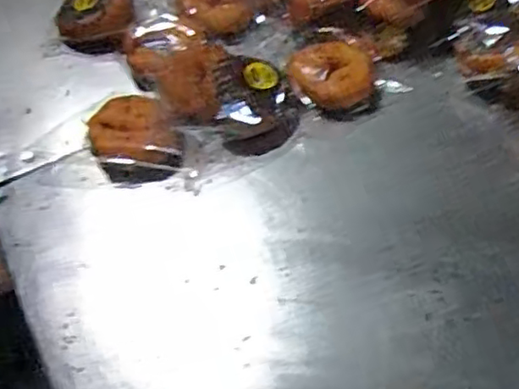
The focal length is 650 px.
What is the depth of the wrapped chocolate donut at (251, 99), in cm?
71.4
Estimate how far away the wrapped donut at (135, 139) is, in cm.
70.4
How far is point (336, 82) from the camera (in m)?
0.72
